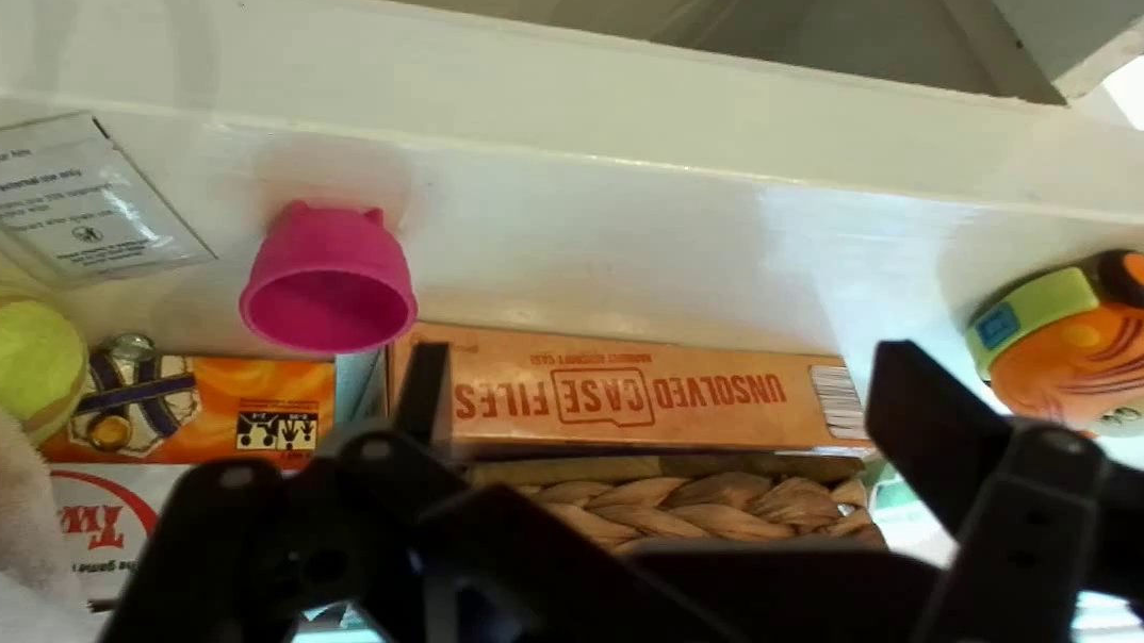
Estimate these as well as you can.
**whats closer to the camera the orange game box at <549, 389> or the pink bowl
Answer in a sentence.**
Checking the orange game box at <549, 389> against the pink bowl, the one with less depth is the pink bowl.

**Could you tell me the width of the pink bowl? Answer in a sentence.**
The estimated width of the pink bowl is 5.1 centimetres.

